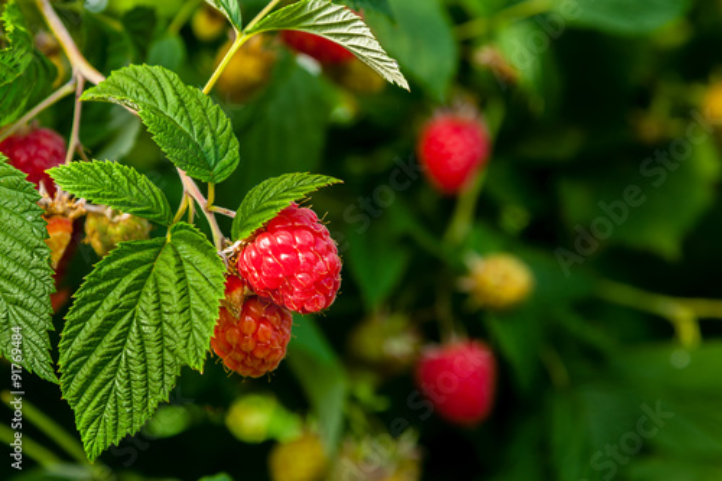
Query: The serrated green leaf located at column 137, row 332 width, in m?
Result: I'd put it at 0.027 metres.
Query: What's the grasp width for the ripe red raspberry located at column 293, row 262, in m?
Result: About 0.020 metres, judging by the image.
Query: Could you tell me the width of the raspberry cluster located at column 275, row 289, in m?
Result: roughly 0.019 metres
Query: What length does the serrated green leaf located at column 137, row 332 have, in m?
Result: Somewhere around 0.046 metres.
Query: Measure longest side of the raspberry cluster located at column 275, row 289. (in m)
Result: Roughly 0.035 metres at its longest.
